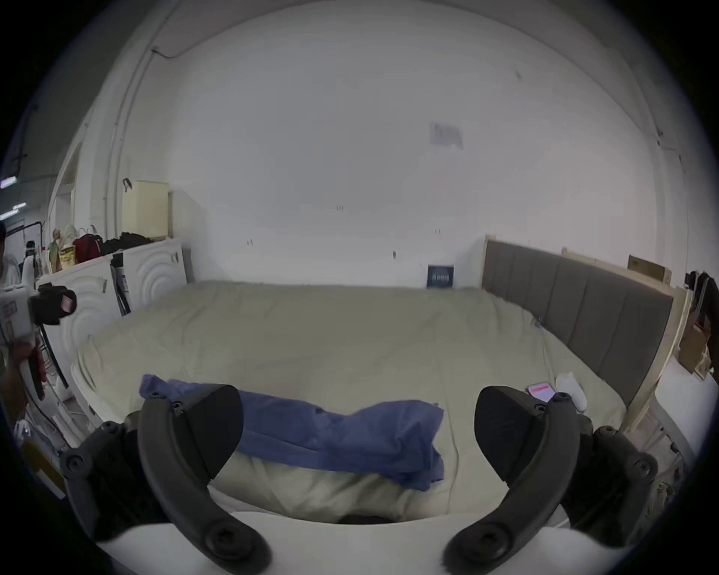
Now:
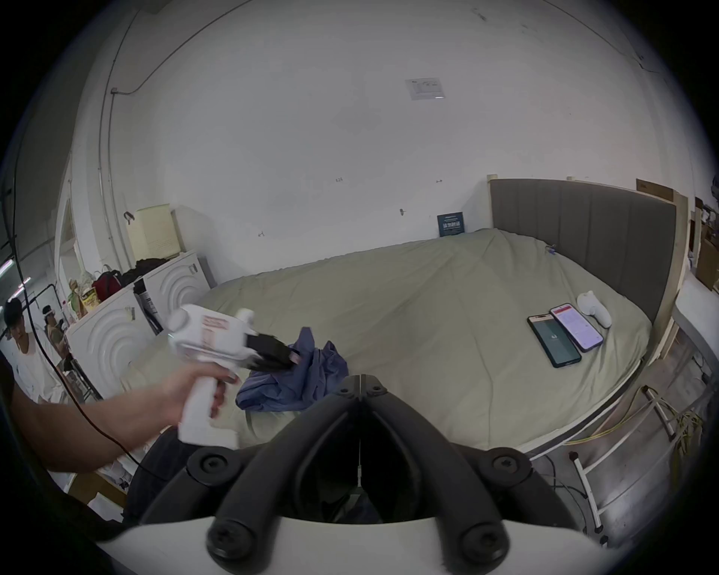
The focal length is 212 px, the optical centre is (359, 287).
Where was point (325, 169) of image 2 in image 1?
[329, 194]
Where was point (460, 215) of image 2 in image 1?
[451, 269]
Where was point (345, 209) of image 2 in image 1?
[339, 239]
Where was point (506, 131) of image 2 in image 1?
[514, 195]
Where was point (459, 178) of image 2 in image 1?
[458, 232]
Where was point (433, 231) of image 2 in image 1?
[421, 280]
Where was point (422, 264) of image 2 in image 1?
[405, 314]
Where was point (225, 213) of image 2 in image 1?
[220, 211]
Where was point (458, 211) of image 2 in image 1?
[449, 265]
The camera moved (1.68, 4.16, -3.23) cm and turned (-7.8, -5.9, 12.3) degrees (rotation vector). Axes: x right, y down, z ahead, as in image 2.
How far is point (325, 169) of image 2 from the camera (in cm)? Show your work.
In image 1: (329, 194)
Lens distortion: too large to triangulate
Estimated depth: about 118.7 cm
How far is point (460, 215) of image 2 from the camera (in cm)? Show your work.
In image 1: (451, 269)
Lens distortion: too large to triangulate
Estimated depth: about 123.5 cm
